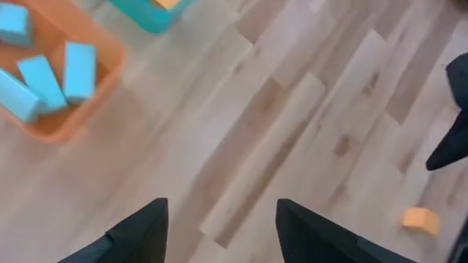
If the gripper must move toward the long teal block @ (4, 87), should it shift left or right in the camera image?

Left

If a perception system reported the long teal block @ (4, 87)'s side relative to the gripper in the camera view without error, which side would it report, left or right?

Left

